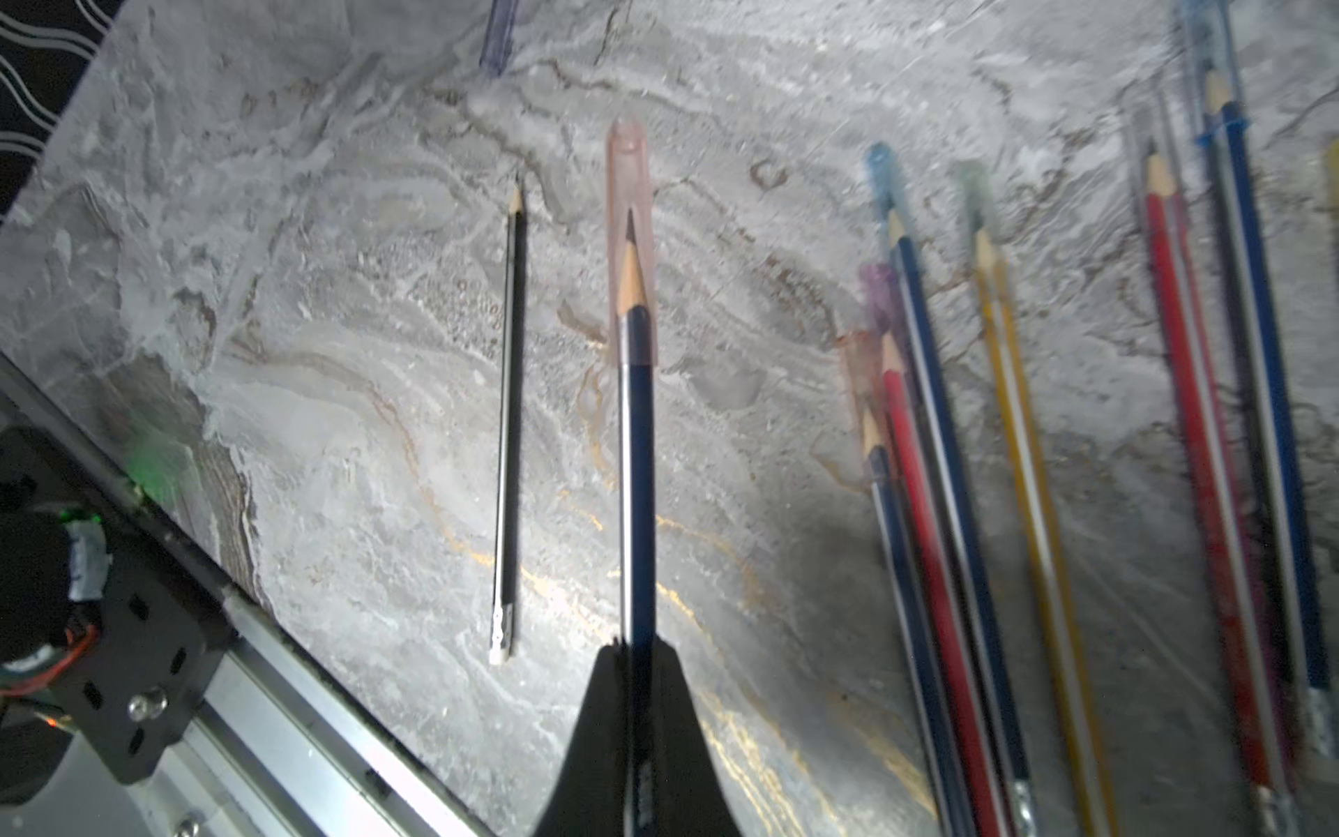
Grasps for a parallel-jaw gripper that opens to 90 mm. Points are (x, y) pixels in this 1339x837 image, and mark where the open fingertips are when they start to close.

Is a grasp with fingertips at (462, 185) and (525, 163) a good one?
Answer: No

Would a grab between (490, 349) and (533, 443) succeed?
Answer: No

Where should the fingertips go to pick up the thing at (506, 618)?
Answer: [[482, 411], [539, 406]]

